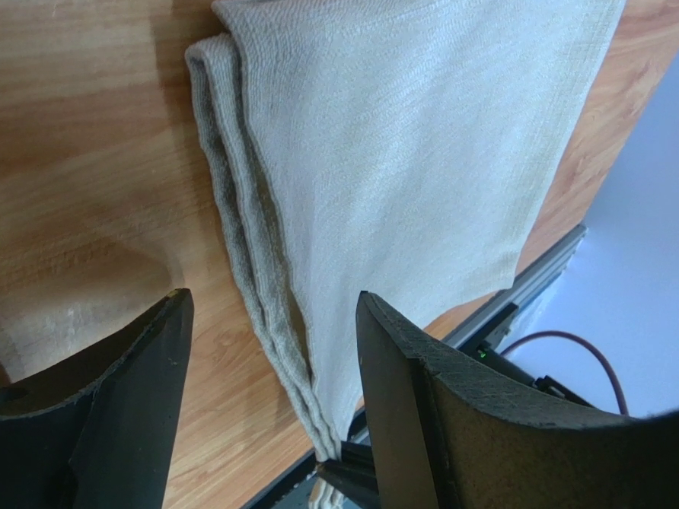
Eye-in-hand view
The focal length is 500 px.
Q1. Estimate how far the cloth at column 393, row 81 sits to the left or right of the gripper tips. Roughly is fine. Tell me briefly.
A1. Should be 38 mm right.

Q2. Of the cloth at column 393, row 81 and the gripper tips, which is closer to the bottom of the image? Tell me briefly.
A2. The gripper tips are closer to the bottom edge than the cloth at column 393, row 81.

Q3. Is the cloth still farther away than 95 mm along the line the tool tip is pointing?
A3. No

